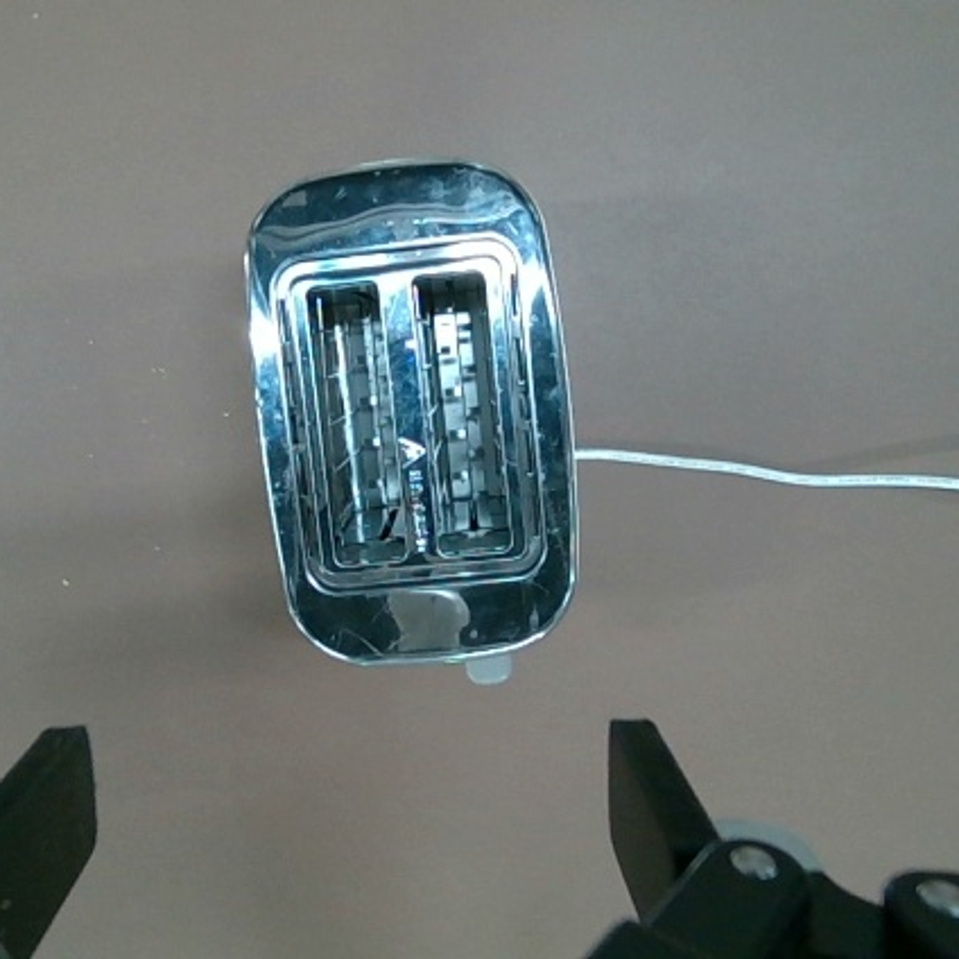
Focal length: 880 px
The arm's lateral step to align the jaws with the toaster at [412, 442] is 1.4 cm right.
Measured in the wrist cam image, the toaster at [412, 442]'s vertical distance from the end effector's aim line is 1.8 cm up.
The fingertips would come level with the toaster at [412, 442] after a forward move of 27.0 cm.
